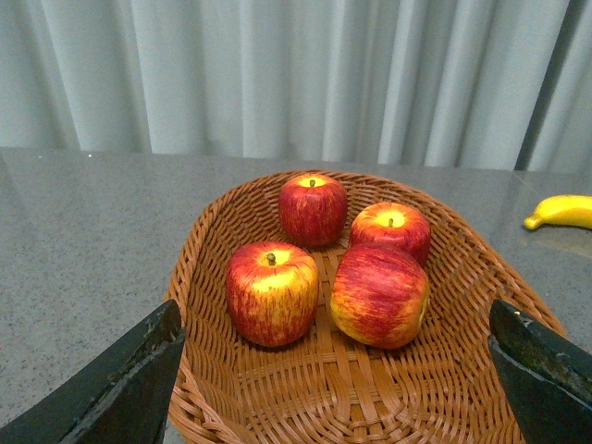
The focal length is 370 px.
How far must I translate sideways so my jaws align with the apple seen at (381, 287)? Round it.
right: 5 cm
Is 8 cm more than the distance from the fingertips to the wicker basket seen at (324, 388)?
no
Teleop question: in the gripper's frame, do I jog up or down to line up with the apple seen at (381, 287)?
down
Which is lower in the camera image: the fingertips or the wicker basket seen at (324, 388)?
the wicker basket seen at (324, 388)
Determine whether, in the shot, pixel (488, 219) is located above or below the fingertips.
above
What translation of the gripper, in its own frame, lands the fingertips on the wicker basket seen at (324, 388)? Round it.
right: 1 cm / down: 14 cm / forward: 8 cm
